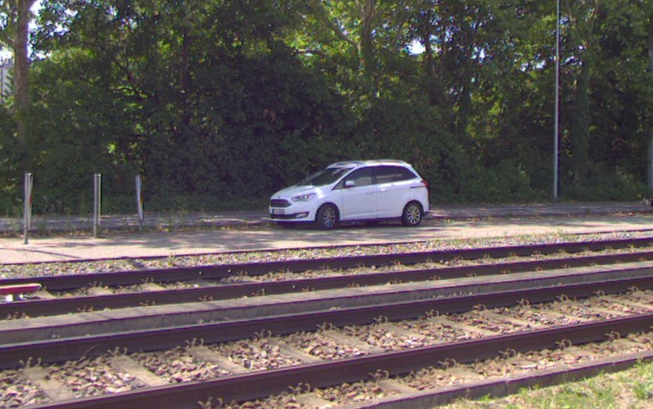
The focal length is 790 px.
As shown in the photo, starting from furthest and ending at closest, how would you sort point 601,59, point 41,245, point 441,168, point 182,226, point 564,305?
point 601,59 → point 441,168 → point 182,226 → point 41,245 → point 564,305

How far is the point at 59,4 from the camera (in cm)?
2441

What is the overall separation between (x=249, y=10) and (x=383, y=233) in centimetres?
1005

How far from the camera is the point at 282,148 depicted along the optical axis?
2555 cm

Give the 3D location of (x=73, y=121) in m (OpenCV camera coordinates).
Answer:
(-7.07, -2.21, 21.32)

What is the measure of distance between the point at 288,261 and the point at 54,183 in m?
11.8

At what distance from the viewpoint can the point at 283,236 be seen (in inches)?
584

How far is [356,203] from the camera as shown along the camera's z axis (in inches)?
786

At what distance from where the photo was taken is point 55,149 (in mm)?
20692

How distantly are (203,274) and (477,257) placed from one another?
12.6 ft

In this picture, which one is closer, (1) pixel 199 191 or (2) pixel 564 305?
(2) pixel 564 305

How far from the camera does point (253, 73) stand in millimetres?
24648

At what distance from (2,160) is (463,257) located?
13262 mm

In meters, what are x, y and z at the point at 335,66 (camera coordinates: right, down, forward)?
(0.26, -4.59, 27.21)

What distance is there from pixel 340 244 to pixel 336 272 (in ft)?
10.9

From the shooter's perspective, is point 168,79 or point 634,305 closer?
point 634,305

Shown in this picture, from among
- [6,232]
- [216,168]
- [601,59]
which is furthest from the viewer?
[601,59]

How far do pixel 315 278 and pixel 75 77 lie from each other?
1545cm

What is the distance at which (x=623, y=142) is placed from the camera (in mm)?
41039

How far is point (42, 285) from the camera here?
8.53m

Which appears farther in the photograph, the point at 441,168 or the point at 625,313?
the point at 441,168

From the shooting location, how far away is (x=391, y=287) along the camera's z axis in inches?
339

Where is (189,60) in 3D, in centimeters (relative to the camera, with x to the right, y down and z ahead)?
(-447, -448, 2514)
